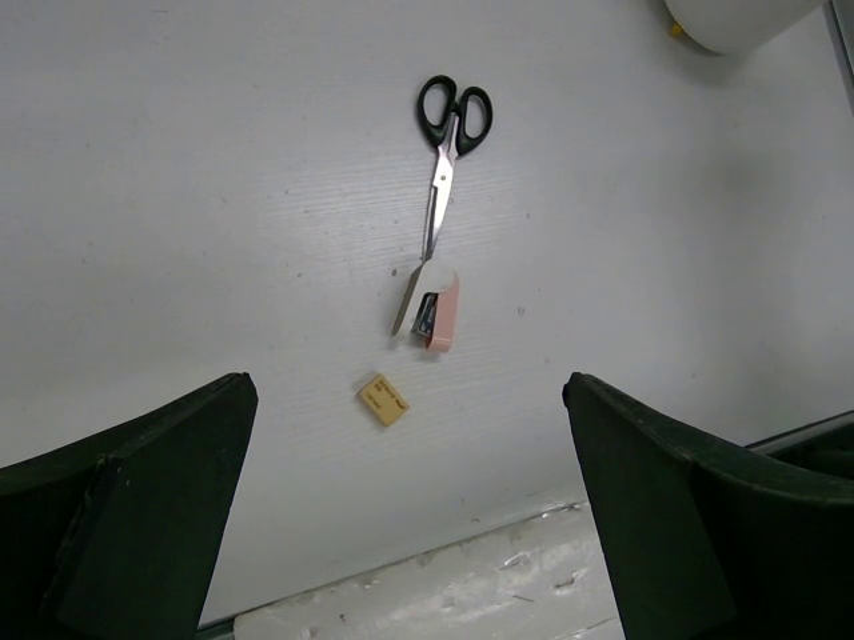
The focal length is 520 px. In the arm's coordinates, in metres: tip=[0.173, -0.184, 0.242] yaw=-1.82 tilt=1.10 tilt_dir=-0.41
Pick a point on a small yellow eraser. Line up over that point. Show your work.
Small yellow eraser: pixel (378, 394)
Going straight down, the gripper lands at: (326, 408)
Offset right in the image ~ 0.034 m
Offset up in the image ~ 0.011 m
Image right, in the arm's axes = (cos(yaw), sin(yaw)) = (cos(-1.82), sin(-1.82)) = (-0.247, -0.969)
Image up, in the arm's axes = (-sin(yaw), cos(yaw)) = (0.969, -0.247)
Move = offset right * image right + offset up * image up = 0.034 * (-0.247, -0.969) + 0.011 * (0.969, -0.247) = (0.002, -0.036) m
Target = tip + move = (0.173, -0.184) + (0.002, -0.036) = (0.175, -0.220) m
Distance to move = sqrt(0.002**2 + (-0.036)**2) = 0.036 m
Already lined up (within 0.02 m)? 0.036 >= 0.02, so no
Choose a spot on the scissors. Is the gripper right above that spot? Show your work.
Scissors: pixel (449, 136)
Going straight down, the gripper lands at: (326, 408)
Offset right in the image ~ 0.089 m
Offset up in the image ~ 0.218 m
Image right, in the arm's axes = (cos(yaw), sin(yaw)) = (cos(-1.82), sin(-1.82)) = (-0.247, -0.969)
Image up, in the arm's axes = (-sin(yaw), cos(yaw)) = (0.969, -0.247)
Move = offset right * image right + offset up * image up = 0.089 * (-0.247, -0.969) + 0.218 * (0.969, -0.247) = (0.189, -0.140) m
Target = tip + move = (0.173, -0.184) + (0.189, -0.140) = (0.362, -0.324) m
Distance to move = sqrt(0.189**2 + (-0.140)**2) = 0.235 m
Lined up (within 0.02 m)? 0.235 >= 0.02, so no
